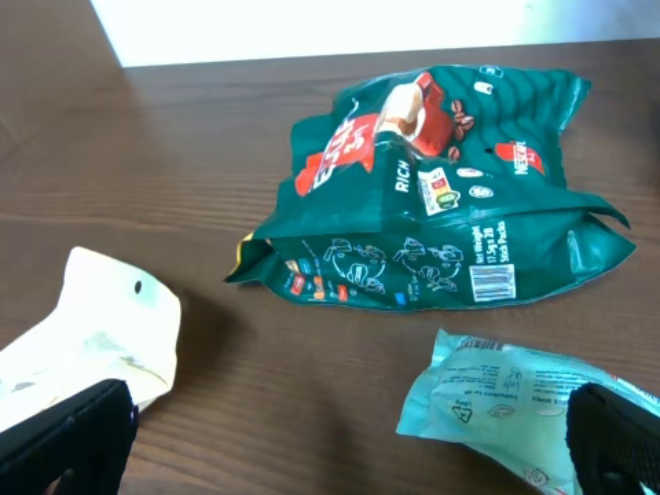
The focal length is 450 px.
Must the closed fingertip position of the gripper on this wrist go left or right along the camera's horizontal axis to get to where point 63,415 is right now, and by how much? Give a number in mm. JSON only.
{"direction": "left", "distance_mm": 49}

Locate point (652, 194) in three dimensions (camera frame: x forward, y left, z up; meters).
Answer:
(0.316, -0.238, 0.039)

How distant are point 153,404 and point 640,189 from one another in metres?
0.37

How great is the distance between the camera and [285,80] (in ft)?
1.86

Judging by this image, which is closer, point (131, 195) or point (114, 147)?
point (131, 195)

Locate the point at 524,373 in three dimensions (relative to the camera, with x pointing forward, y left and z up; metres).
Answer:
(0.191, -0.085, -0.055)

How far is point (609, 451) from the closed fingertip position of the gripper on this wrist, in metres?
0.05

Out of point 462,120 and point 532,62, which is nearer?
point 462,120

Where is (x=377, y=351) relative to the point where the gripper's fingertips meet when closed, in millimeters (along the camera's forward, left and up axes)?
(169, -25, -28)

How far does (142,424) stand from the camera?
10.10 inches

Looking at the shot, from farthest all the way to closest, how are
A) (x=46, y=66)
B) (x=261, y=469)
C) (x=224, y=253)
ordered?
(x=46, y=66), (x=224, y=253), (x=261, y=469)

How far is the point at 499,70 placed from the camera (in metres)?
0.32

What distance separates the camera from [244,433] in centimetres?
24.2

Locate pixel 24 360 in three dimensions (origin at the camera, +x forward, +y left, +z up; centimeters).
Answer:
(28.2, 18.9, -7.0)

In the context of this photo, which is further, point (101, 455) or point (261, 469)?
point (261, 469)

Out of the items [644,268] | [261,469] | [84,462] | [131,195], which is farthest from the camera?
[131,195]

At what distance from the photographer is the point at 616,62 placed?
18.33 inches

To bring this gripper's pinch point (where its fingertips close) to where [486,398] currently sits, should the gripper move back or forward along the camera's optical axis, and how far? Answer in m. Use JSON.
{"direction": "forward", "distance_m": 0.092}

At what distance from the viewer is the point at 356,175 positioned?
260 mm

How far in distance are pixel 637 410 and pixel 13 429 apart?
0.340ft

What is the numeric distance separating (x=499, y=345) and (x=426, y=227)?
0.227ft

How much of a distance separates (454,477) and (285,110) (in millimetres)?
414

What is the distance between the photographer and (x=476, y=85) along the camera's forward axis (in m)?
0.31

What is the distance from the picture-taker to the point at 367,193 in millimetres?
246

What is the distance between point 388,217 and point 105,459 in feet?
0.57

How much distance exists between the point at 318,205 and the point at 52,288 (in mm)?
235

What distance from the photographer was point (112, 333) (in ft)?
0.90
